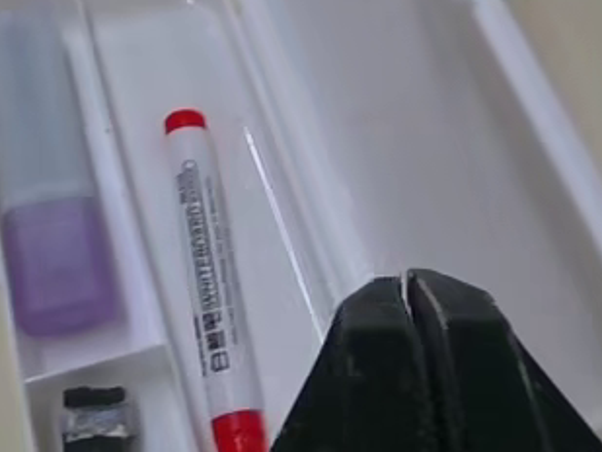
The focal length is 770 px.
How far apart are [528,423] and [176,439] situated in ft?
0.53

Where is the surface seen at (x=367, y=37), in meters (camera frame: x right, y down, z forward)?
(0.018, -0.049, 0.199)

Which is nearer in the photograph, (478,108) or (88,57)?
(478,108)

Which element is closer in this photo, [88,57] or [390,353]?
[390,353]

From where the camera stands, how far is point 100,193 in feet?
0.80

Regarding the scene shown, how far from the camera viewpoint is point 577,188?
0.13 m

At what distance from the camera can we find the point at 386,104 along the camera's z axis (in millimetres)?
196

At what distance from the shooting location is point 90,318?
216 mm

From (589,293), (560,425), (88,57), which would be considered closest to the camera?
(560,425)

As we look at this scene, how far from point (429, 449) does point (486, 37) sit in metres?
0.10

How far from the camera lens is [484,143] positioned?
15.7 cm

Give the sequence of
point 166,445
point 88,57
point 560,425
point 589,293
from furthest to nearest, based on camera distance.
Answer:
point 88,57 → point 166,445 → point 589,293 → point 560,425

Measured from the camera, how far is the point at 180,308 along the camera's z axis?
0.23 m

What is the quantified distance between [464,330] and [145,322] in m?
0.16

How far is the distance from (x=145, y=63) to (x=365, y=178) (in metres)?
0.10

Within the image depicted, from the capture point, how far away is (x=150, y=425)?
0.21m

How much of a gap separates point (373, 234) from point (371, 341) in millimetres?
142

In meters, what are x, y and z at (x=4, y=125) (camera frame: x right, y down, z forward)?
(-0.091, -0.031, 0.240)

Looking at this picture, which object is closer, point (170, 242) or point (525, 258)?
point (525, 258)

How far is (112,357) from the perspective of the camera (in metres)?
0.22

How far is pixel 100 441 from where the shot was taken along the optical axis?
0.19 meters

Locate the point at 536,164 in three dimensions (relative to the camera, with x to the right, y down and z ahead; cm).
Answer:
(4.4, -1.2, 14.2)

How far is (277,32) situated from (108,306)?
10.7 cm
